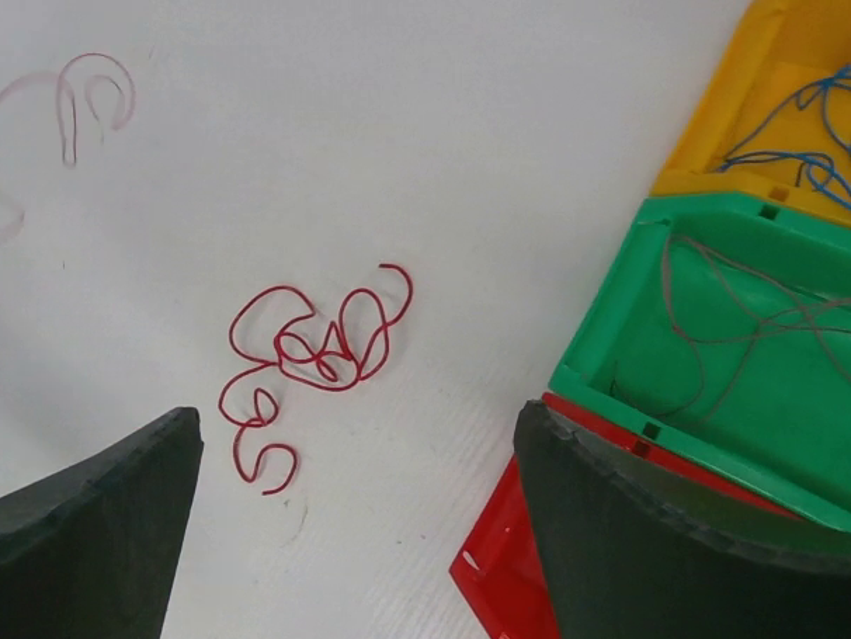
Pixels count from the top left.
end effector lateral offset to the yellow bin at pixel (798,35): right by 0.235 meters
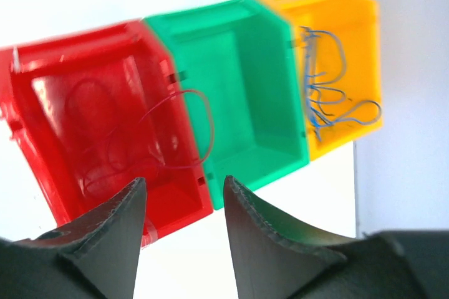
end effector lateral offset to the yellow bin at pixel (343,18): right by 0.177 meters
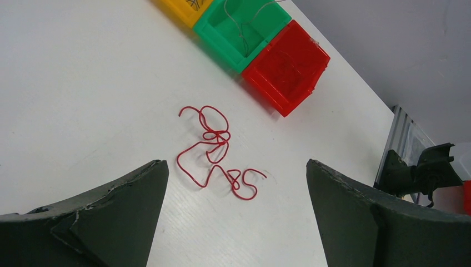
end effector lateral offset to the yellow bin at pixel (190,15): left by 0.087 meters
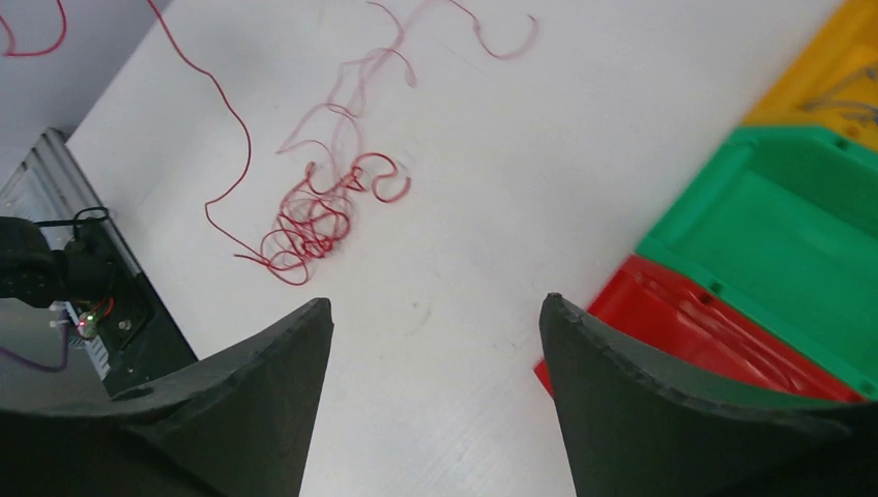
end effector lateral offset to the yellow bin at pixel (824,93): right by 0.271 meters
